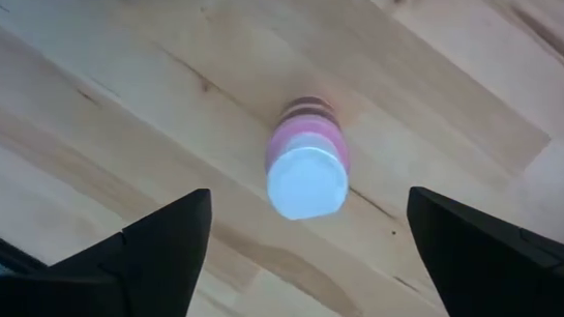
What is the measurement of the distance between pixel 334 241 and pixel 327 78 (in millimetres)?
109

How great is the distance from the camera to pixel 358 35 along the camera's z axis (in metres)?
0.187

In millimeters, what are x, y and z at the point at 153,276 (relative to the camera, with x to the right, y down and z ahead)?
(-26, 24, 70)

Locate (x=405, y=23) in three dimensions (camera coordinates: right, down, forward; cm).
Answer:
(6.8, -7.5, 18.3)

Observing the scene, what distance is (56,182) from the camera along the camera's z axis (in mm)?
232

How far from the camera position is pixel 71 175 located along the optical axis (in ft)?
0.751

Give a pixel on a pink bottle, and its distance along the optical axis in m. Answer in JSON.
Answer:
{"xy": [308, 166], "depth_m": 0.106}

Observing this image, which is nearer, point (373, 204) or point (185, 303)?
point (185, 303)

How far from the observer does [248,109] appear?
205 millimetres

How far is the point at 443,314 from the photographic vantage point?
24.0 cm

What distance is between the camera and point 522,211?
0.212 metres

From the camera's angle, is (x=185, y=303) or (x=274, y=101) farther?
(x=274, y=101)

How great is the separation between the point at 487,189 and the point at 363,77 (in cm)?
10.6

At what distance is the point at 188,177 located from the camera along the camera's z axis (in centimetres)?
22.2

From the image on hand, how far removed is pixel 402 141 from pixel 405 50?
53 mm

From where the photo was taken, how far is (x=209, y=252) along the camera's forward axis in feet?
0.784

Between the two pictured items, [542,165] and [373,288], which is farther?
[373,288]

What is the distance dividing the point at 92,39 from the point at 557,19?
0.864ft
